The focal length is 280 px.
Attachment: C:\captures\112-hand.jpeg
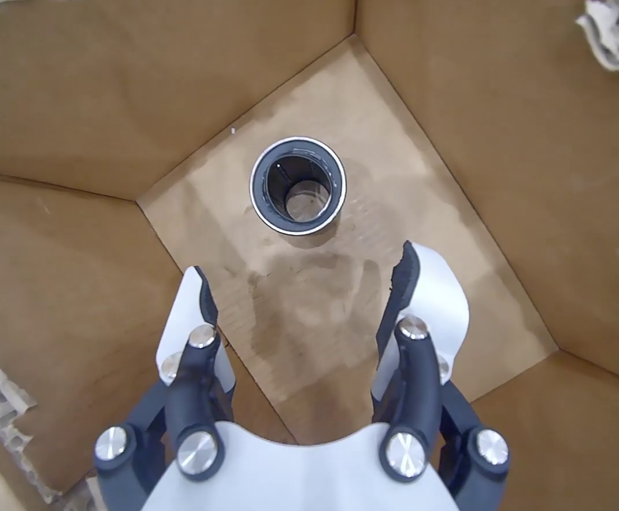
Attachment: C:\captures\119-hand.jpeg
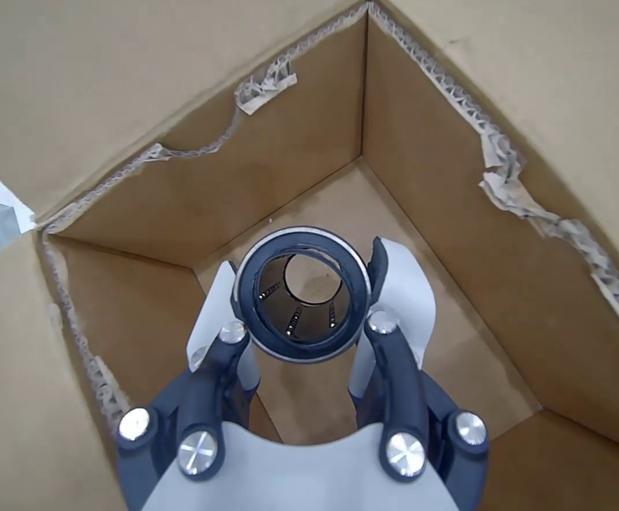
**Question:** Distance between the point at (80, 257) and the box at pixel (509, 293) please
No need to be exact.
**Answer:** 11 in

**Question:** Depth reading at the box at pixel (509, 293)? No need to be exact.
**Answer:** 7 in

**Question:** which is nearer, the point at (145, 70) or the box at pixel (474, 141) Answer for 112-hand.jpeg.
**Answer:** The point at (145, 70)

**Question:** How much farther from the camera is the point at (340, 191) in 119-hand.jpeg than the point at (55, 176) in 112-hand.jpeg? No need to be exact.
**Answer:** 5 in

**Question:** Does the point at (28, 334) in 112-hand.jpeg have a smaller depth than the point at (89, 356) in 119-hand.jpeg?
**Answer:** Yes

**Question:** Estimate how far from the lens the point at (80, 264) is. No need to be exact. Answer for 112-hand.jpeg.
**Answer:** 6 in

